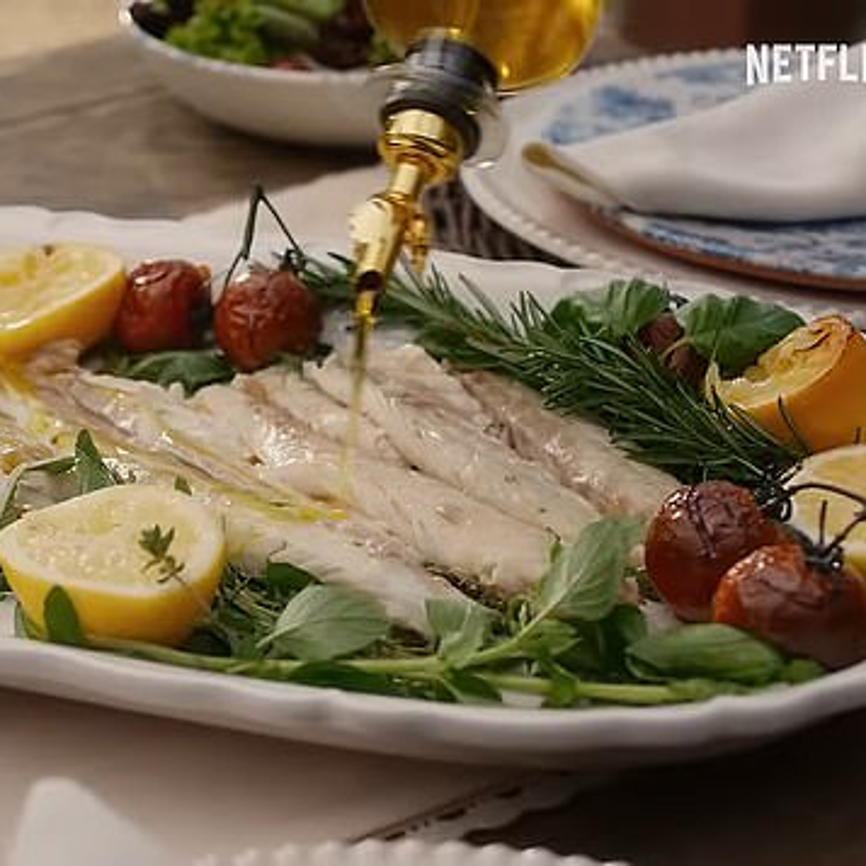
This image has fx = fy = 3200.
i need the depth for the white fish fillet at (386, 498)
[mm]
Depth: 937 millimeters.
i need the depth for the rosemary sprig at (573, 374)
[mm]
Depth: 990 millimeters.
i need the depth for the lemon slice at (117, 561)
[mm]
Depth: 869 millimeters.
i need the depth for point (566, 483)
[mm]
Depth: 952 millimeters.
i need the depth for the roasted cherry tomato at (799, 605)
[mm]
Depth: 828 millimeters.
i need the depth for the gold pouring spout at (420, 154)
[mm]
Depth: 881 millimeters.
